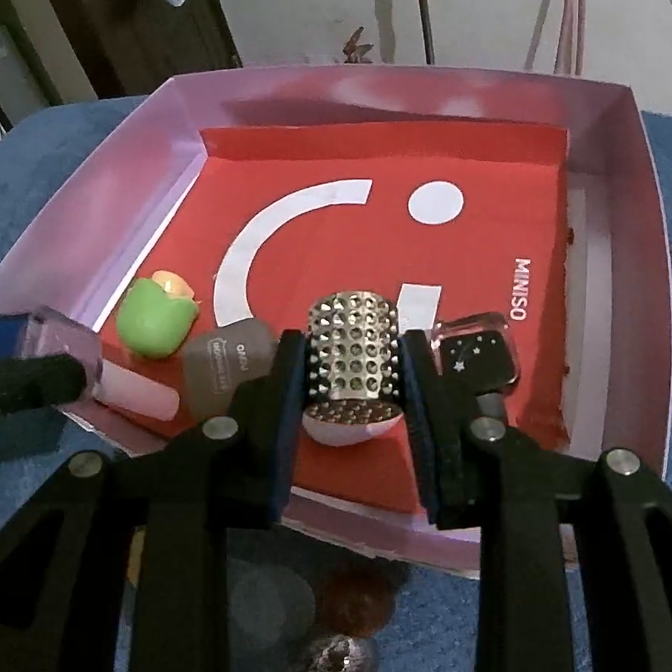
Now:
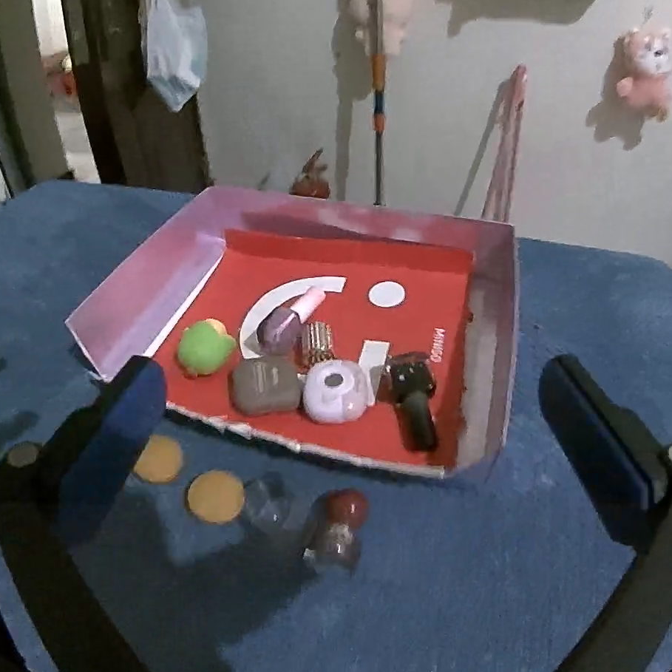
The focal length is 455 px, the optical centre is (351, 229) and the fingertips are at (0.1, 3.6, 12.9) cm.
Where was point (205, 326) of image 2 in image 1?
[151, 283]
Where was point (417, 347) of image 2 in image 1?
[486, 299]
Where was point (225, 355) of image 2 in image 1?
[182, 325]
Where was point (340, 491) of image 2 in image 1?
[353, 569]
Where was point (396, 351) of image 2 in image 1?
[453, 306]
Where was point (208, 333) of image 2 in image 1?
[154, 293]
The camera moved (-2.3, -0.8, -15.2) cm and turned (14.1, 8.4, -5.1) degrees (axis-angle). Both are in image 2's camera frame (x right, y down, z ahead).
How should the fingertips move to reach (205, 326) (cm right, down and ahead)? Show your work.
Match in image 1: (151, 283)
Lens distortion: significant, but it mostly cancels in the depth
Corrected for the turn = (151, 283) rotated by (-14.1, -8.4, 5.1) degrees = (39, 388)
Disparity in x = 39 - 205 = -166 px
Pixels from centre = 39 - 351 = -312 px
Depth = (focal length · move right - pixels from centre · move ahead) / disparity = (455 · (-2.3) - (-312) · (-15.2)) / (-166) = (-1046.5 - 4742.4) / (-166) = -5788.9 / (-166) = 34.9 cm
Right of the camera ≈ -11.8 cm
Down from the camera ≈ 7.9 cm
From the fingertips = (right, down, depth) - fingertips = (-11.8, 7.9, 34.9) - (0.1, 3.6, 12.9) = (-11.9, 4.3, 22.0) cm
Would closing now pinch that exact spot? no
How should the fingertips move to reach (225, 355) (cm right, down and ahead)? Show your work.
Match in image 1: (182, 325)
Lens distortion: small
Corrected for the turn = (182, 325) rotated by (-14.1, -8.4, 5.1) degrees = (66, 442)
Disparity in x = 66 - 225 = -159 px
Pixels from centre = 66 - 351 = -285 px
Depth = (focal length · move right - pixels from centre · move ahead) / disparity = (455 · (-2.3) - (-285) · (-15.2)) / (-159) = (-1046.5 - 4332) / (-159) = -5378.5 / (-159) = 33.8 cm
Right of the camera ≈ -9.9 cm
Down from the camera ≈ 9.9 cm
From the fingertips = (right, down, depth) - fingertips = (-9.9, 9.9, 33.8) - (0.1, 3.6, 12.9) = (-10.0, 6.3, 20.9) cm
Would closing now pinch that exact spot? no
